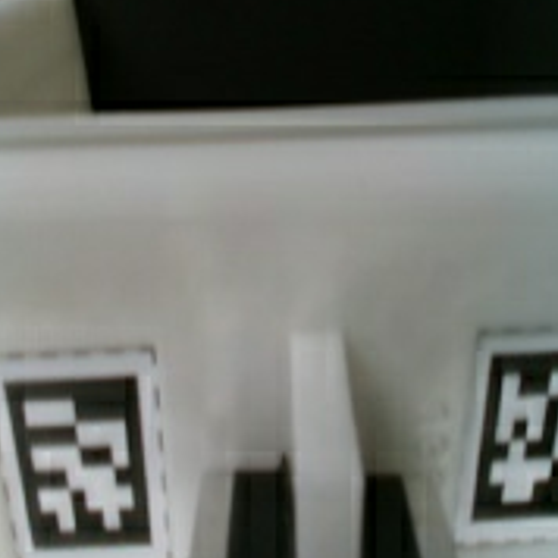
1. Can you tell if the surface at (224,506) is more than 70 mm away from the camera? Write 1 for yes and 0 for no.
1
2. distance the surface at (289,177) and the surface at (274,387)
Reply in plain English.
The real-world distance between the surface at (289,177) and the surface at (274,387) is approximately 28 mm.
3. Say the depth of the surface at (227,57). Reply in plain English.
From where the picture was taken, the surface at (227,57) is about 127 mm away.
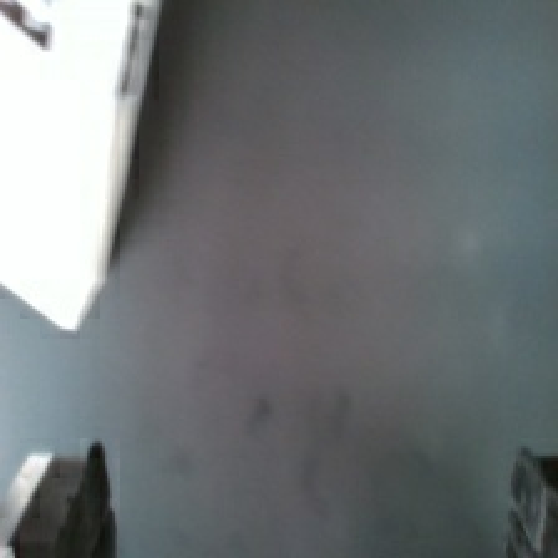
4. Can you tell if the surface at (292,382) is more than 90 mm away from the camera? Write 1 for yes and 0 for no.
1
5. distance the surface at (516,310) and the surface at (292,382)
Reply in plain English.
The real-world distance between the surface at (516,310) and the surface at (292,382) is approximately 105 mm.
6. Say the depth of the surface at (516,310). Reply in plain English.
From where the picture was taken, the surface at (516,310) is about 182 mm away.
